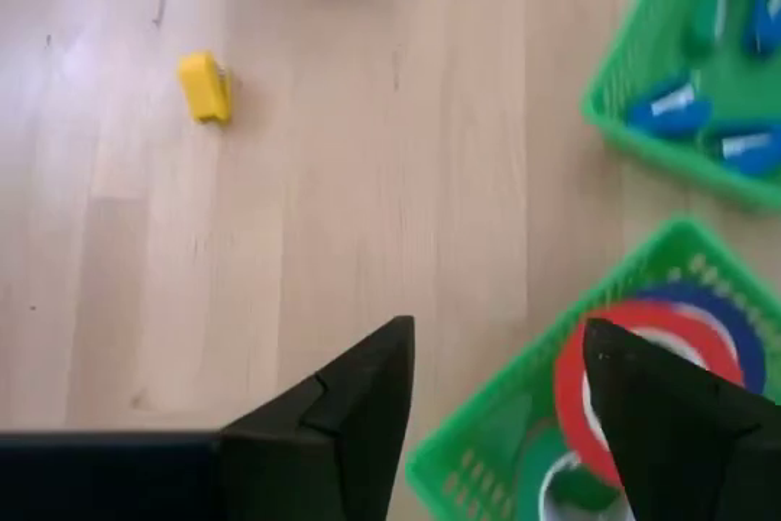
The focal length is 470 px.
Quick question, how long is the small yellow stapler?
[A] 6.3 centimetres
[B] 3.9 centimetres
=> B
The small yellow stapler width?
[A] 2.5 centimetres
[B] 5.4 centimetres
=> A
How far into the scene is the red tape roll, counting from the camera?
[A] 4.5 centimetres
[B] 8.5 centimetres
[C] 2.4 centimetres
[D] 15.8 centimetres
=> D
